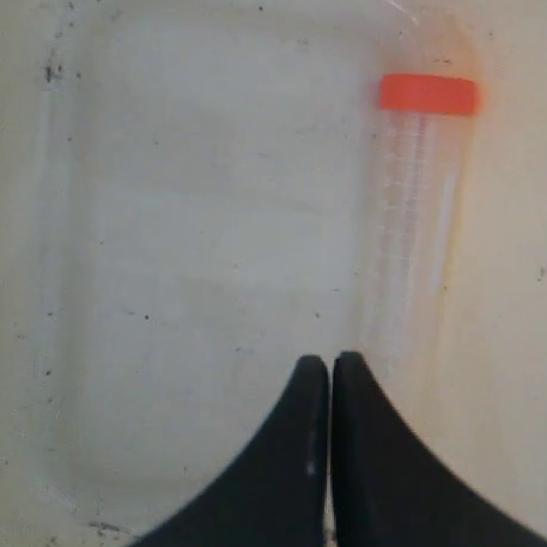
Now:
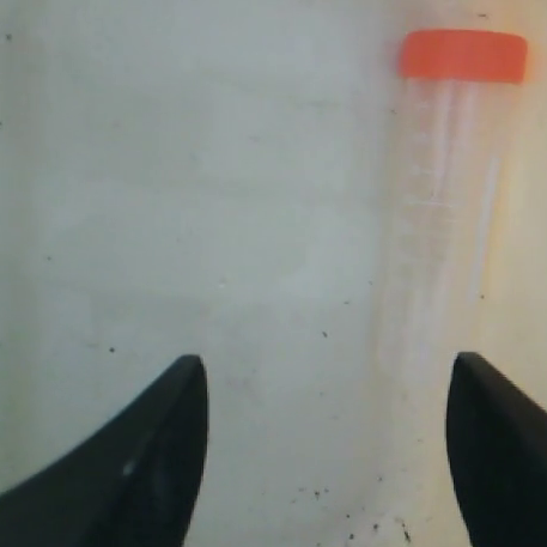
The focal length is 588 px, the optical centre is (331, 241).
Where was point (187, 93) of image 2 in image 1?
[211, 119]
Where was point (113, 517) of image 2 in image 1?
on the gripper
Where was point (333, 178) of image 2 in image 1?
[324, 188]
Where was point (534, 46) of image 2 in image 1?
[482, 86]
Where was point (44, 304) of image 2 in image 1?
[97, 279]
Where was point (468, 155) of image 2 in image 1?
[433, 171]
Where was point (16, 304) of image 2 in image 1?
[75, 278]
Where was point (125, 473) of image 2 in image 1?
on the gripper
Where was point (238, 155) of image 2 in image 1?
[249, 167]
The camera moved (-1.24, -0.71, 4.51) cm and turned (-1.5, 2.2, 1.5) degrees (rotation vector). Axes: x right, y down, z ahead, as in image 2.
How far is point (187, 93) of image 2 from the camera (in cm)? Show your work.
Same point in image 1: (211, 119)
Lens distortion: small
Corrected for the turn = (211, 119) rotated by (1.5, -2.2, -1.5) degrees = (183, 105)
Parallax in y = 105 - 93 = 12 px
Pixels from centre = 105 - 241 = -136 px
Depth = (focal length · move down - pixels from centre · move ahead) / parallax = (588 · (-0.71) - (-136) · 4.51) / 12 = (-417.48 - (-613.36)) / 12 = 195.88 / 12 = 16.3 cm
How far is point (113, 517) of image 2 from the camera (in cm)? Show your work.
Same point in image 1: it moves with the camera, so can't triangulate
Depth by eye ≈ 6.8 cm
